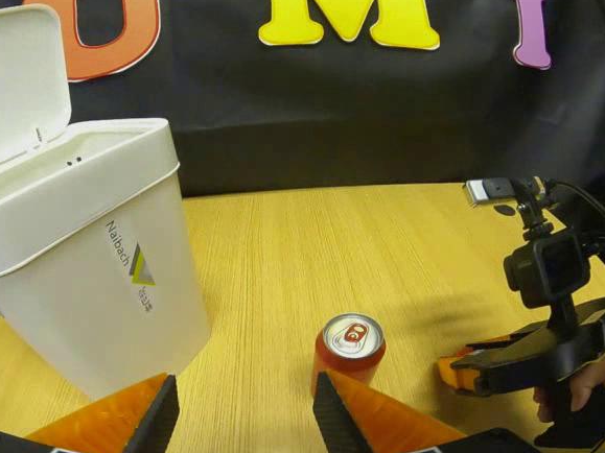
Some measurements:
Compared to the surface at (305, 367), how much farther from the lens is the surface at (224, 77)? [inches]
Roughly 6 in
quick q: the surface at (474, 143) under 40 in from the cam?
Yes
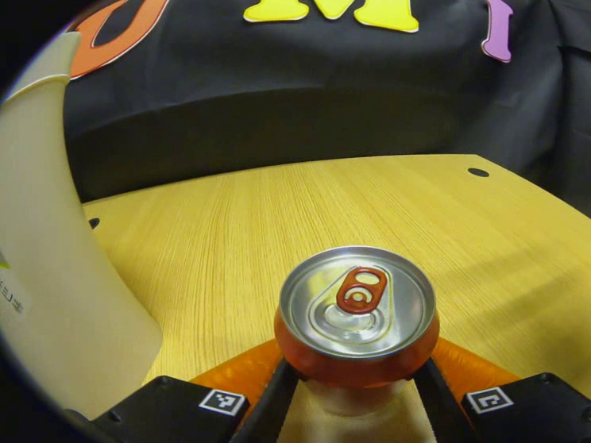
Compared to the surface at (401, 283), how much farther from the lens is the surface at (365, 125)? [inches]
Roughly 15 in
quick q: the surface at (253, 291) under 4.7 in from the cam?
No
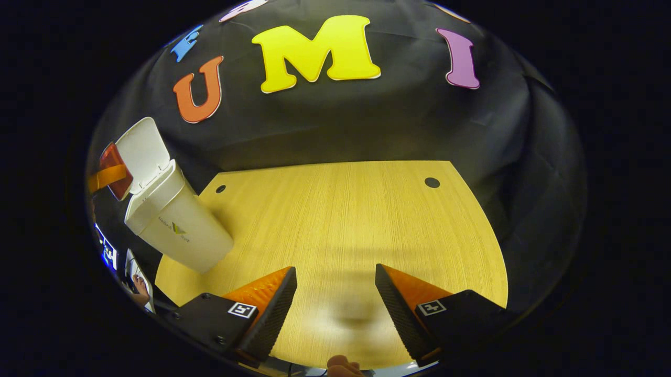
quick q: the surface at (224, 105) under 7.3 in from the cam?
No
